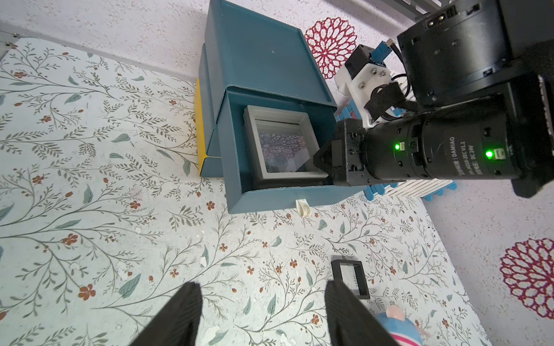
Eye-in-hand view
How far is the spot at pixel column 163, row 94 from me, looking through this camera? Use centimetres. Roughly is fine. About 48 cm
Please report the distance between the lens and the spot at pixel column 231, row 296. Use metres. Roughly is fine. About 0.34 m
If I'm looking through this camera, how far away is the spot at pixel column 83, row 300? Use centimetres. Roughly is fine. About 27 cm
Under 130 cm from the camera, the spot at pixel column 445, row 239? Yes
